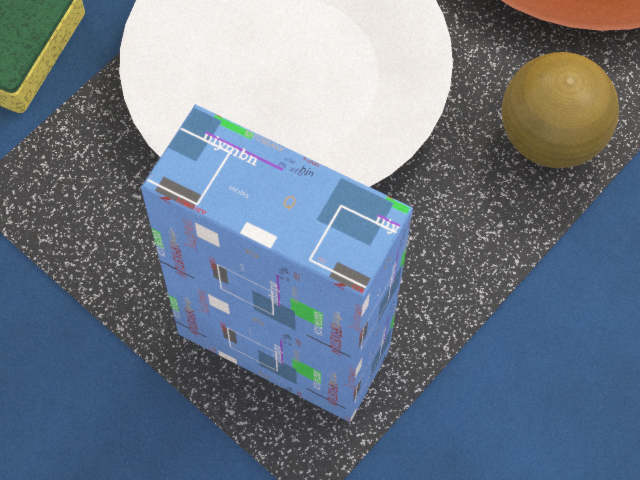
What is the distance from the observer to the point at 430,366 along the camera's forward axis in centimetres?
64.4

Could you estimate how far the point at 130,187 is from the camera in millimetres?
681

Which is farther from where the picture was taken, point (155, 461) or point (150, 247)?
point (150, 247)

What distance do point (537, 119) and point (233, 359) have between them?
0.183m

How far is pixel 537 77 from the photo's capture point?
0.648 meters

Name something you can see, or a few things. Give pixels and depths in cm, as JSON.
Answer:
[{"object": "plate", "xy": [294, 74], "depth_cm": 70.3}]

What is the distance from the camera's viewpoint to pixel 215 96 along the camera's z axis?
698 millimetres

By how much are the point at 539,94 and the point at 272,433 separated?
0.666ft

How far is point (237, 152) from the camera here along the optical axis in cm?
50.7

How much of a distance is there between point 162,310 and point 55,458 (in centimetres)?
8.6

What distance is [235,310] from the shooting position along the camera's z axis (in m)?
0.573

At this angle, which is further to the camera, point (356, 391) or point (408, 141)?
point (408, 141)

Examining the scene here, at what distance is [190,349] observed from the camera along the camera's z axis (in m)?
0.647

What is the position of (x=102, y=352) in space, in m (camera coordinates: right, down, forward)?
(-0.104, 0.054, 0.648)

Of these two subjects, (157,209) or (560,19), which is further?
(560,19)

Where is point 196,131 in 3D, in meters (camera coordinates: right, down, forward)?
(-0.046, -0.041, 0.511)

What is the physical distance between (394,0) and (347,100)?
0.198 ft

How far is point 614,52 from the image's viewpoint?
0.715m
